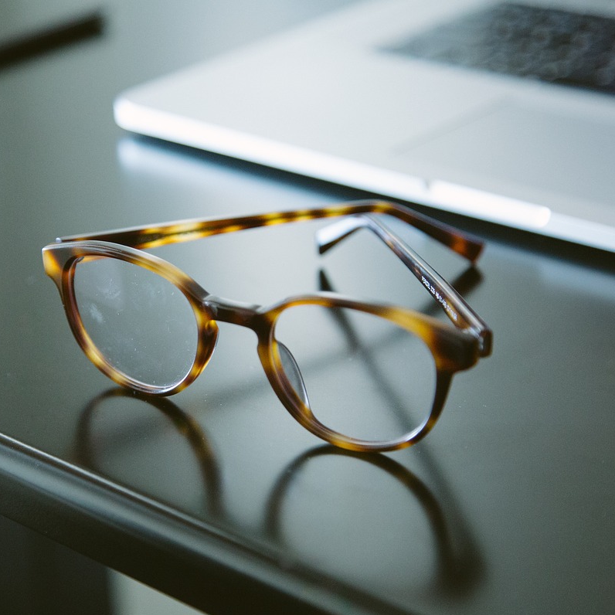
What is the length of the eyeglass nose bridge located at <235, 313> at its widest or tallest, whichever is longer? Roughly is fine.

roughly 2 centimetres

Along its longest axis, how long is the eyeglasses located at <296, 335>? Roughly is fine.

roughly 13 centimetres

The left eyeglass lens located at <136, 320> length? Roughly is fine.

roughly 5 centimetres

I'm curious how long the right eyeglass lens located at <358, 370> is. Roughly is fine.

roughly 5 centimetres

